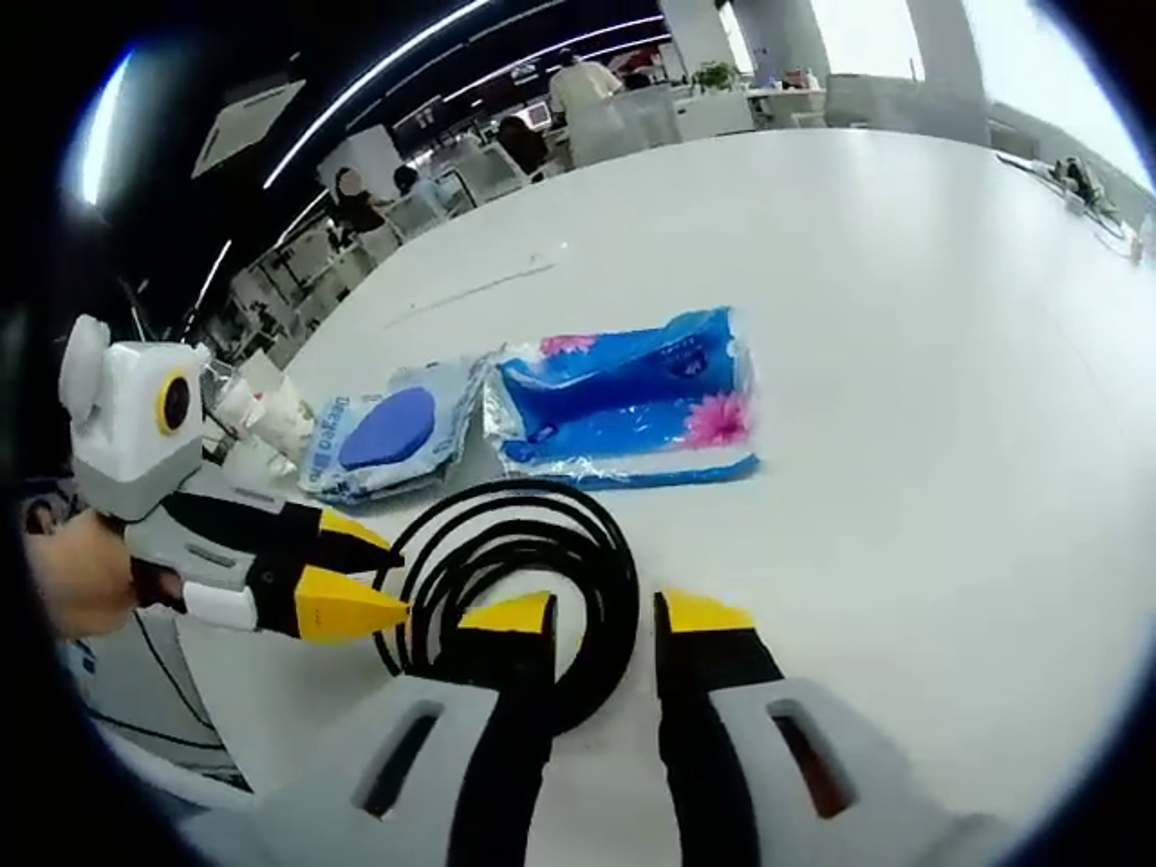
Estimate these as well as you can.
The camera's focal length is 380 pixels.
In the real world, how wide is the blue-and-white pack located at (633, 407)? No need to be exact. My estimate is 137 mm.
